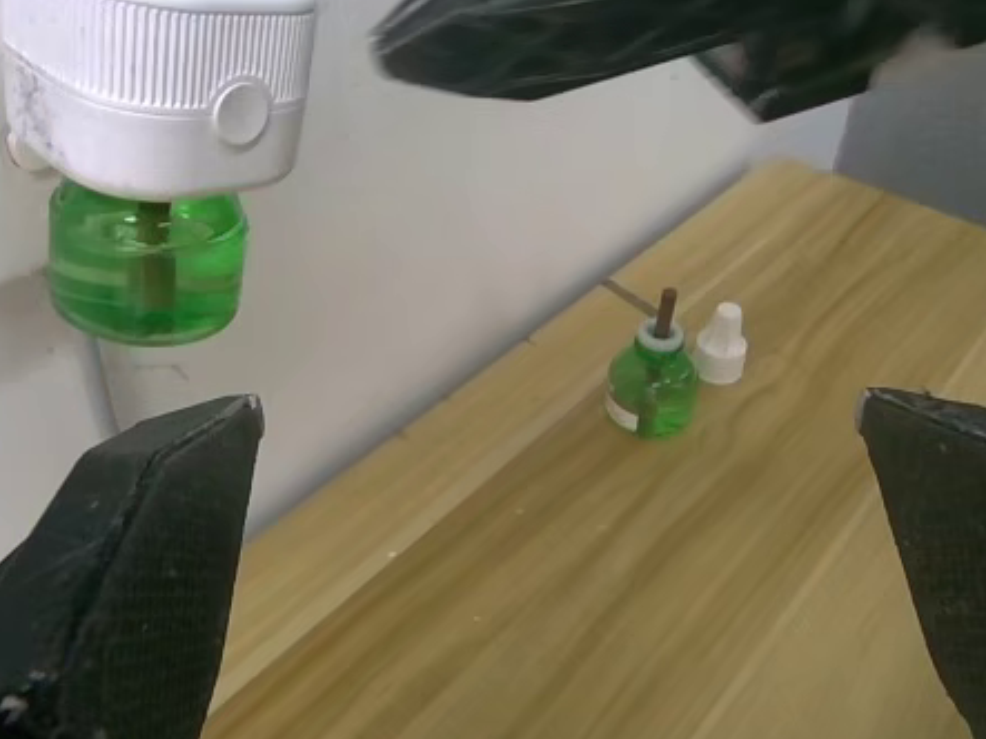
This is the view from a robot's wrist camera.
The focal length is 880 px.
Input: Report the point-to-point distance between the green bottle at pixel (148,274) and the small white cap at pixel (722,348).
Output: It comes to 34.7 centimetres.
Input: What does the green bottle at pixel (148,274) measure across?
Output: Probably around 3.7 centimetres.
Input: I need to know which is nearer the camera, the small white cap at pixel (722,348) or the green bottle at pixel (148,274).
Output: Looks like the green bottle.
